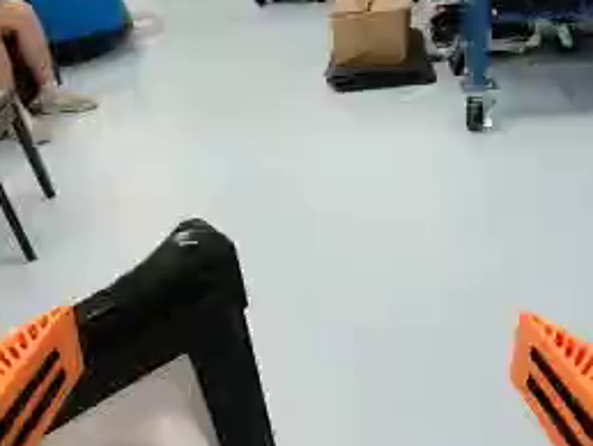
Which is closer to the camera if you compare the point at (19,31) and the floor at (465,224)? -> The floor at (465,224).
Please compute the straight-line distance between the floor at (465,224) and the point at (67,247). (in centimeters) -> Around 127.9 cm.
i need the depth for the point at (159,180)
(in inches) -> Around 85.2 in.
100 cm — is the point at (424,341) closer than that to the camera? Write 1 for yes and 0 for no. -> 0
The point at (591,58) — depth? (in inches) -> Around 103.1 in.
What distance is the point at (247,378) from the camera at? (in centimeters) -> Around 24.4 cm.
